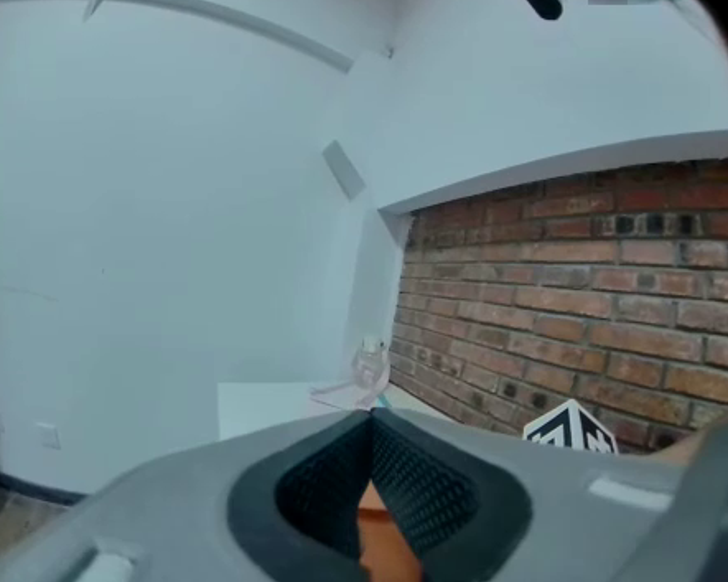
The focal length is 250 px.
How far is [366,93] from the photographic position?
3.035 feet

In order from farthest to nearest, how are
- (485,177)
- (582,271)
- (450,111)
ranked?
(450,111) → (485,177) → (582,271)

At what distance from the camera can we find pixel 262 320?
87.9 centimetres

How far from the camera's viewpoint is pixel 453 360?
714 millimetres

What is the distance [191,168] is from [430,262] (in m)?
0.907

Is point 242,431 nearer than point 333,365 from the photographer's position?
Yes

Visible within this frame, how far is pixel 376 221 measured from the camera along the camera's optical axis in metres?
0.940

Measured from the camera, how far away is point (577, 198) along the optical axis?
46.2 cm

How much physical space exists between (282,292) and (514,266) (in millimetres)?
775

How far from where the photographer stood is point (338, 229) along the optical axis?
1.011 metres

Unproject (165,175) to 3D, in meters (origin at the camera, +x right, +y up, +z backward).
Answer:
(-0.675, 0.390, -0.676)

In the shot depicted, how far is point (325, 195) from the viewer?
0.976 meters

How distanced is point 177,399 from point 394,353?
2.725ft

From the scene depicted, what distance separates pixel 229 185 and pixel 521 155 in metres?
0.892

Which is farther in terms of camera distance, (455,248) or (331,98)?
(331,98)

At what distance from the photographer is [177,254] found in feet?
2.370

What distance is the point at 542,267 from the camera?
0.529m

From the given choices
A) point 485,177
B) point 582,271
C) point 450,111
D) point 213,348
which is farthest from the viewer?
point 213,348

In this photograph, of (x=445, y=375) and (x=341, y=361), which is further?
(x=341, y=361)

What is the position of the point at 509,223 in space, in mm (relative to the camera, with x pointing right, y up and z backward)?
(406, 190, -621)

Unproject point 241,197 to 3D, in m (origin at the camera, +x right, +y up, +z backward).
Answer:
(-0.440, 0.336, -0.814)

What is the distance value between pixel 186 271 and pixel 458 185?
892mm

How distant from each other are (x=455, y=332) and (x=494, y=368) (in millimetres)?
169
